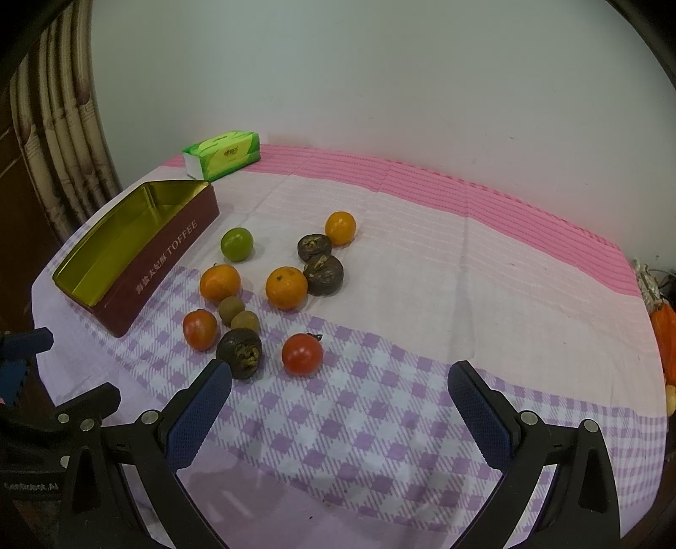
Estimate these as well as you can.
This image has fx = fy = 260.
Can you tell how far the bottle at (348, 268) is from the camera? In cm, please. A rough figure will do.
I can't spot any bottle.
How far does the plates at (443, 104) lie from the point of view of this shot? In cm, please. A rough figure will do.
I can't find the plates in this picture.
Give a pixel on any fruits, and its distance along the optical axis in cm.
(286, 288), 22 cm
